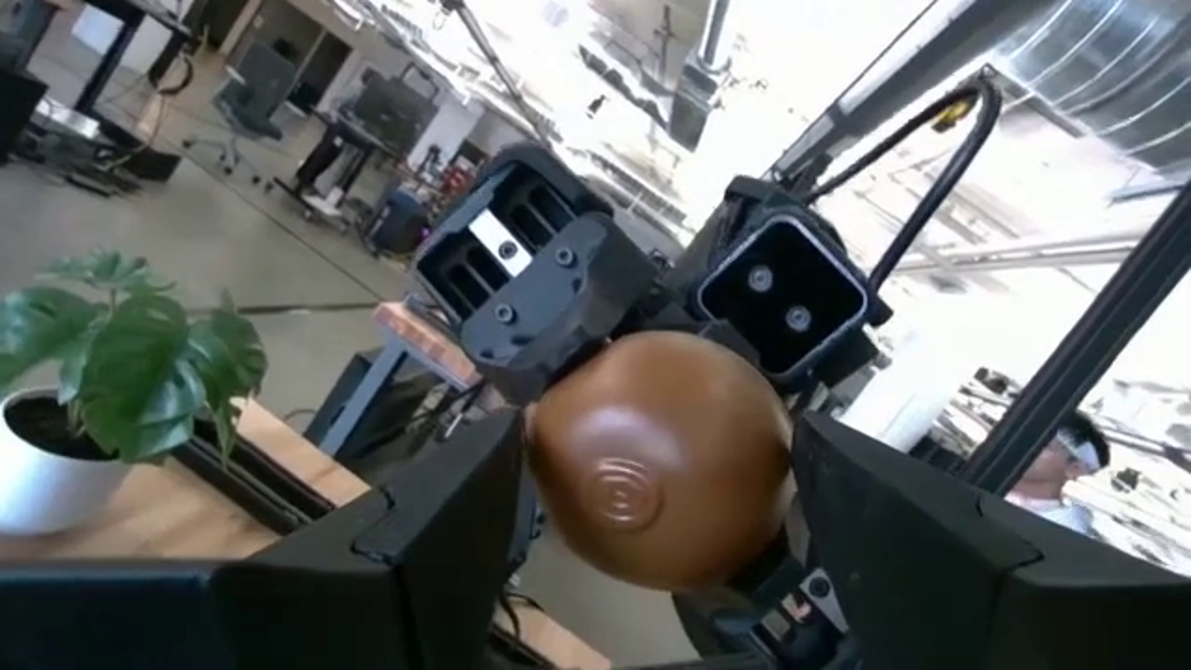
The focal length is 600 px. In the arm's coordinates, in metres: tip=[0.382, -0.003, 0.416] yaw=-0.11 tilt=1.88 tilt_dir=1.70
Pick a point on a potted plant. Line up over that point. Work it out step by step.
Potted plant: pixel (159, 363)
Where the gripper would land: (587, 536)
Gap right in the image ≈ -0.260 m
Gap up in the image ≈ 0.298 m
Image right, in the arm's axes = (cos(yaw), sin(yaw)) = (cos(-0.11), sin(-0.11)) = (0.994, -0.110)
Image up, in the arm's axes = (-sin(yaw), cos(yaw)) = (0.110, 0.994)
Move = gap right · image right + gap up · image up = -0.260 · (0.994, -0.110) + 0.298 · (0.110, 0.994) = (-0.226, 0.325) m
New position = tip + move = (0.382, -0.003) + (-0.226, 0.325) = (0.156, 0.322) m
Distance to move = √((-0.226)² + 0.325²) = 0.396 m
Lined up to begin with (within 0.02 m)? 0.396 ≥ 0.02, so no
